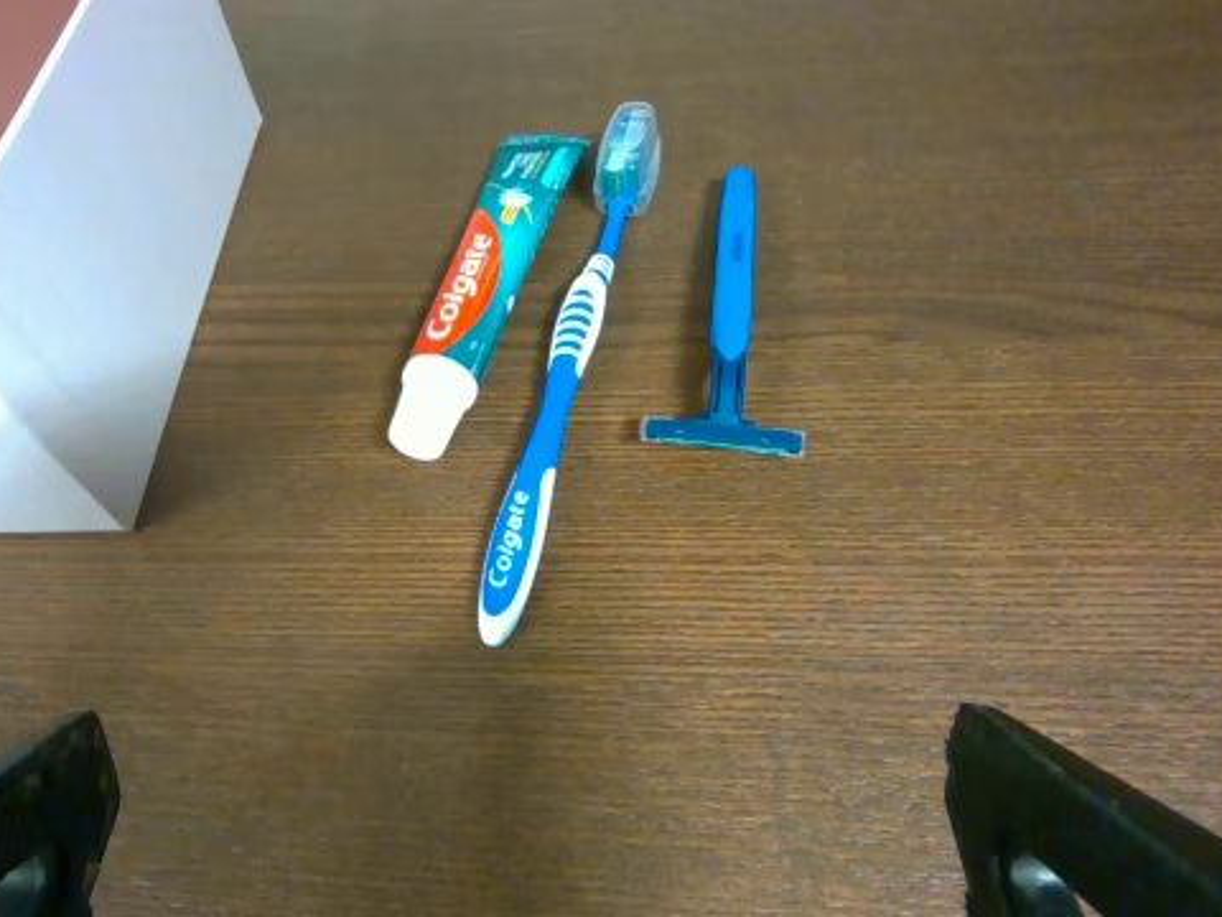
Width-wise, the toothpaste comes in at 2.2 centimeters.
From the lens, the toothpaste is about 29.0 centimeters away.
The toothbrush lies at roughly 27.0 centimeters from the camera.
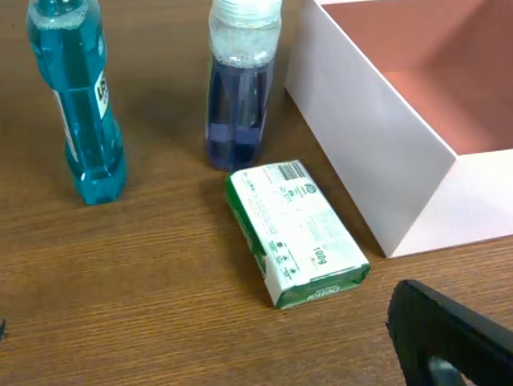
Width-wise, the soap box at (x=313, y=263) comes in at 5.6 centimeters.
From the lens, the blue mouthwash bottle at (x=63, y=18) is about 19.4 centimeters away.
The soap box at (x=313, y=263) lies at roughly 22.7 centimeters from the camera.
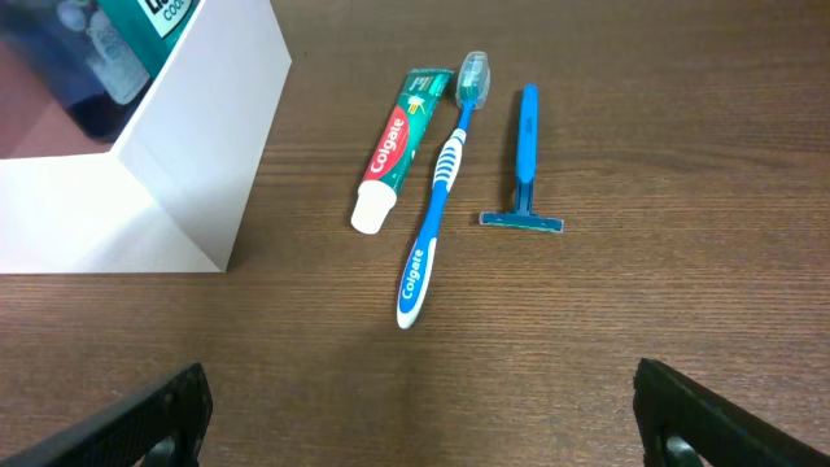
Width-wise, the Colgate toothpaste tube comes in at 2.2 centimeters.
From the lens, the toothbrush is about 27.1 centimeters away.
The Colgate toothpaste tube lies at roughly 28.5 centimeters from the camera.
